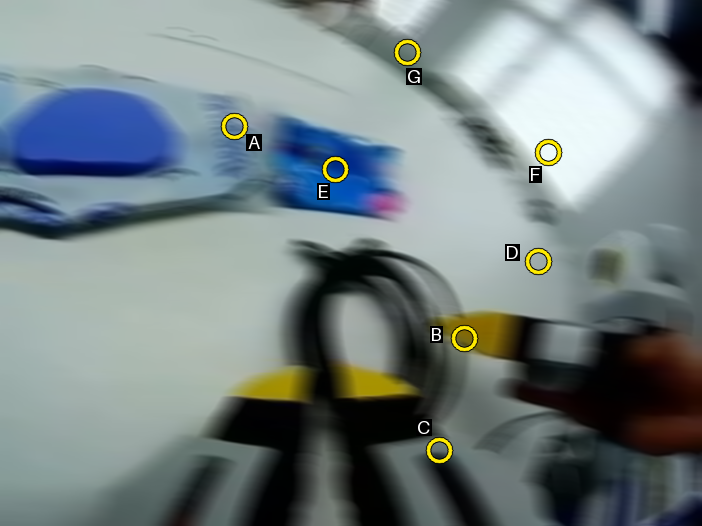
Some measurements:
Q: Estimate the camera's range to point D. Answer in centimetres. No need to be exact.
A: About 70 centimeters.
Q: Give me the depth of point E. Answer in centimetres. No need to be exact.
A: About 24 centimeters.
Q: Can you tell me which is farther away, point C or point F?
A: Point F.
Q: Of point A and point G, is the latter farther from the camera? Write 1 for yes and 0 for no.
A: 1
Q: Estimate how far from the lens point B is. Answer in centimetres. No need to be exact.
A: About 16 centimeters.
